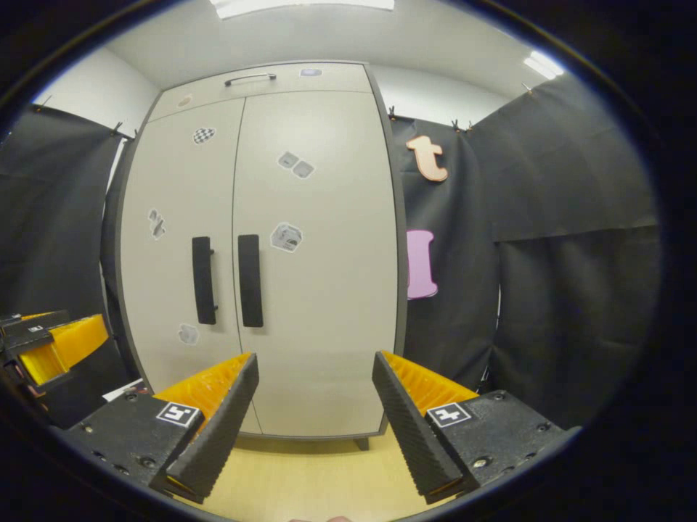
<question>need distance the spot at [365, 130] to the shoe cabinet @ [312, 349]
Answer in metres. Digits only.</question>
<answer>0.434</answer>
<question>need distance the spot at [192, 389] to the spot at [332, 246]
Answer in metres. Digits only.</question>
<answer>0.290</answer>
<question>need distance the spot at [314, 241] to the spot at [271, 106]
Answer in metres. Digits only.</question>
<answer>0.317</answer>
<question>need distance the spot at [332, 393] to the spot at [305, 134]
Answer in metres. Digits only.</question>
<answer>0.521</answer>
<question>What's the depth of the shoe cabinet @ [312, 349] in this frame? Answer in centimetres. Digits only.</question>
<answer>34.7</answer>
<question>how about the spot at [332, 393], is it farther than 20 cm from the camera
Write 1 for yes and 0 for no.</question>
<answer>1</answer>
